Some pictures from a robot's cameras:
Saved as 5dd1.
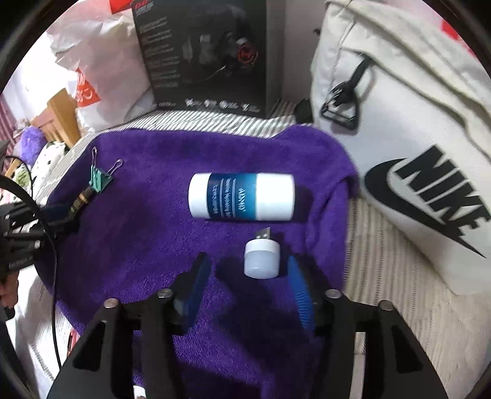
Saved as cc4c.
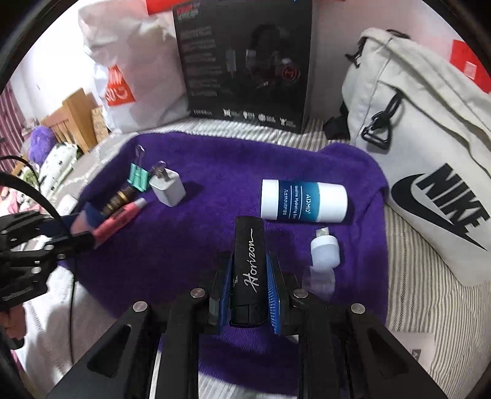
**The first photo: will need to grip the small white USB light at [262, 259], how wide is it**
around 2.4 cm

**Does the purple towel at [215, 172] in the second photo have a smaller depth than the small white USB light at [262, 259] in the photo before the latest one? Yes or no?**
no

